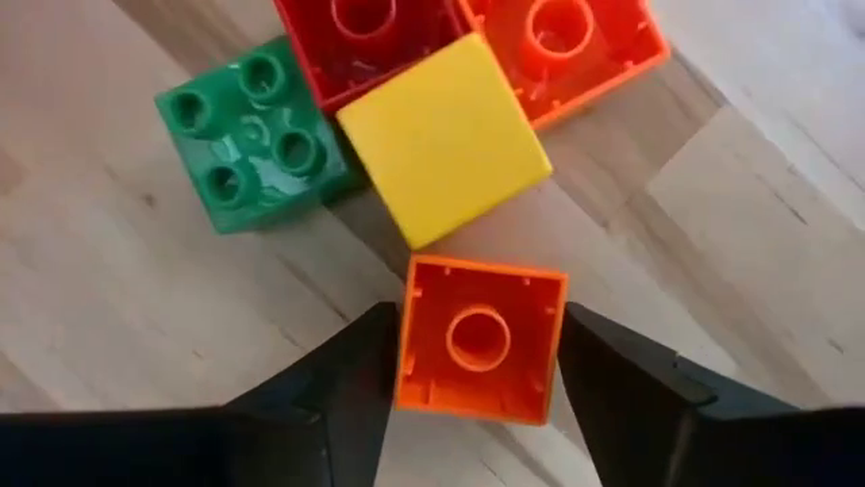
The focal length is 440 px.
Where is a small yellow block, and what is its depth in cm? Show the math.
Location: (437, 127)
Edges: (373, 181), (517, 100)
Span in the image = √((517 − 373)² + (181 − 100)²) = 165 px
Real span ≈ 3.0 cm
Depth = focal length × real span ÷ span in the image = 440 × 3.0 ÷ 165 = 8.0 cm
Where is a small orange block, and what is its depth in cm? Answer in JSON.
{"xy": [484, 309], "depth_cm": 9.1}
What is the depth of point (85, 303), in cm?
11.5
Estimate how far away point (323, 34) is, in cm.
8.9
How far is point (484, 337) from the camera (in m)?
0.096
